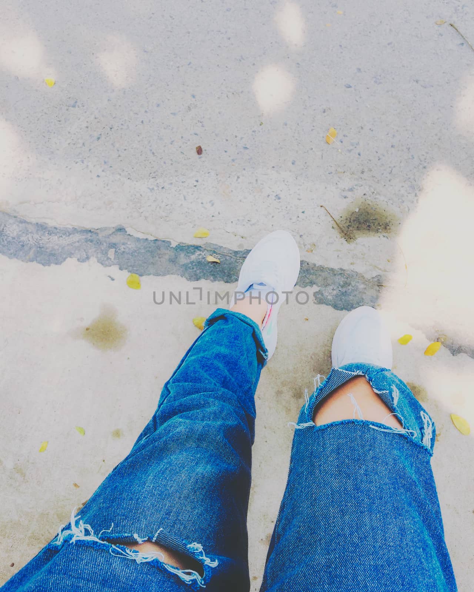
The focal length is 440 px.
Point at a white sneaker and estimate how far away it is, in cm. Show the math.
Pixel: (271, 278)
Edge pixels: (269, 358), (276, 230)
Span in pixels = √((276 - 269)² + (358 - 230)²) = 128 px
True span ≈ 21.0 cm
Distance from the camera = focal length · true span / span in pixels = 440 · 21.0 / 128 = 72.2 cm
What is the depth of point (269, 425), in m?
0.695
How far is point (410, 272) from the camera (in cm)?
74.3
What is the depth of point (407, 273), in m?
0.743
